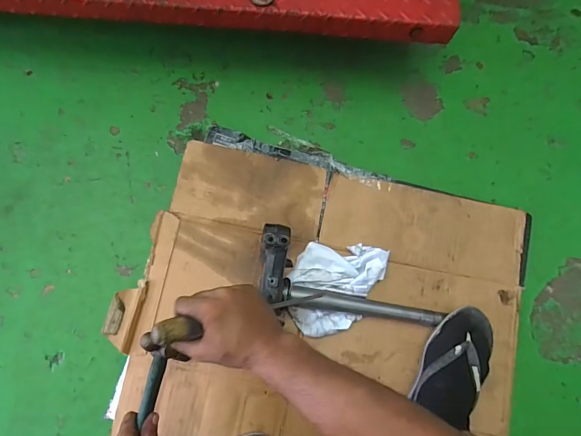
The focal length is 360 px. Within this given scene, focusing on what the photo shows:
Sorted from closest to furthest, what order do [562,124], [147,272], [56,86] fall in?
[147,272]
[56,86]
[562,124]

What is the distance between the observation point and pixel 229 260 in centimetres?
60.2

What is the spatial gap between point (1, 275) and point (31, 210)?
0.393ft

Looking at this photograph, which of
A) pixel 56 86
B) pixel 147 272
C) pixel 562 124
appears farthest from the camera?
pixel 562 124

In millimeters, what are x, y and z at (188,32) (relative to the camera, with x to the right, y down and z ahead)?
(-212, -381, 735)

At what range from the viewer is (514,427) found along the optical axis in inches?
23.94

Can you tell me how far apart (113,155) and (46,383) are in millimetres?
400

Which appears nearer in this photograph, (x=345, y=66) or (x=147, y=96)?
(x=147, y=96)

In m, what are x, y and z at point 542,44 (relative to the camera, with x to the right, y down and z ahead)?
(0.514, -0.354, 0.788)

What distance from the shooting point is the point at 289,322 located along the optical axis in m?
0.583

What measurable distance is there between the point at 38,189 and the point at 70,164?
0.230 ft

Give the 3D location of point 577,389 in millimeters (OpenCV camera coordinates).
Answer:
(472, 286, 613)

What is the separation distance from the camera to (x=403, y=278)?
2.061ft

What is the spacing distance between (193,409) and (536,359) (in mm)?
577

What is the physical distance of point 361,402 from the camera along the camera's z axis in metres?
0.314

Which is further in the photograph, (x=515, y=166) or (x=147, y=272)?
(x=515, y=166)

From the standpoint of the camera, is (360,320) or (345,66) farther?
(345,66)

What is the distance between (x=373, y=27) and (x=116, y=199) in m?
0.517

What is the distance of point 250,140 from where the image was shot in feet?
2.159

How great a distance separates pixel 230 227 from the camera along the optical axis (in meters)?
0.613

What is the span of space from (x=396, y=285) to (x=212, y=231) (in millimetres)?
333

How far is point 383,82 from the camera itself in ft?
2.456

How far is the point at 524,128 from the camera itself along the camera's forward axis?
2.403 feet
